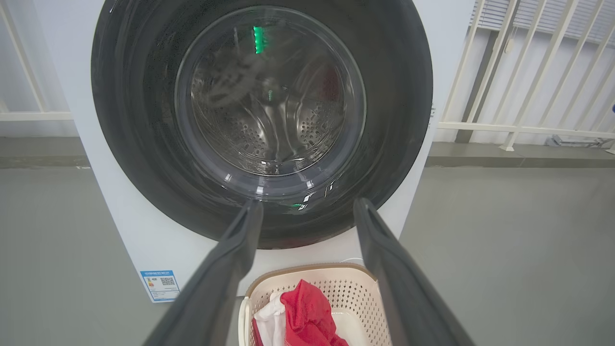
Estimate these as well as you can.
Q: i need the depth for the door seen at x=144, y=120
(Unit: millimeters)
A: 344 millimeters
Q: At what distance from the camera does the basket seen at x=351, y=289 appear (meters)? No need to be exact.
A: 0.57 meters
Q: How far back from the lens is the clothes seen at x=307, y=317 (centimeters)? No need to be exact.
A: 41 centimeters
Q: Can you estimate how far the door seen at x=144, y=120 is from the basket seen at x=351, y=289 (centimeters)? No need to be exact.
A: 55 centimeters
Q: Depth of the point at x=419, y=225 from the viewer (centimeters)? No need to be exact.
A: 95 centimeters
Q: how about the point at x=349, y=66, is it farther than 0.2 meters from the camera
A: Yep
